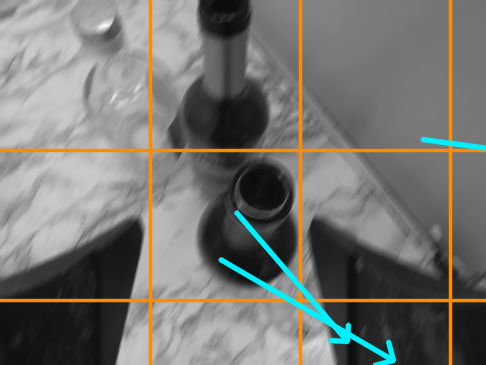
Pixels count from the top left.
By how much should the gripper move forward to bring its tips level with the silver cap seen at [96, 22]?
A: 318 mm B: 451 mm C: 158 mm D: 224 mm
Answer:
C
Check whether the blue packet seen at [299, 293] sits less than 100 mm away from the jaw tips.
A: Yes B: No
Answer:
B
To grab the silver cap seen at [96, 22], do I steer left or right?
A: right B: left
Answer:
B
